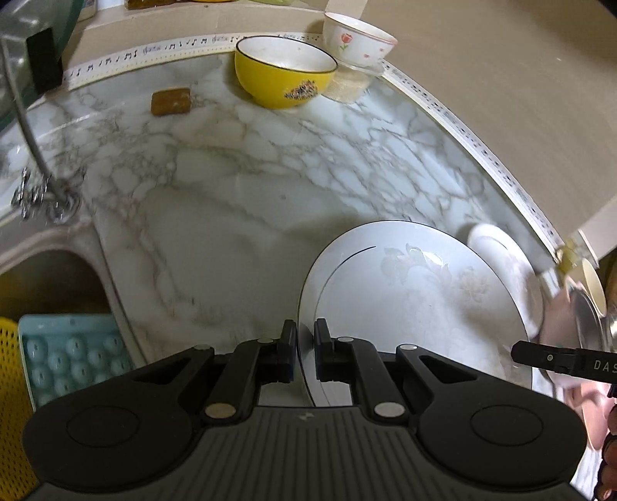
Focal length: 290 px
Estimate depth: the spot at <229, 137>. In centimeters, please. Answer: Looks like 29.7 cm.
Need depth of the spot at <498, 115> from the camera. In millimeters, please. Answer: Close to 297 mm.
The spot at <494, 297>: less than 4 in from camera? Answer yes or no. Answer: no
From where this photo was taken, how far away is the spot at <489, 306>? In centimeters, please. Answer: 20.8 cm from the camera.
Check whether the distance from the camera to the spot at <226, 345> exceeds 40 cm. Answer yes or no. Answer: no
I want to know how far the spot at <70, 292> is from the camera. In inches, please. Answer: 9.5 in from the camera.
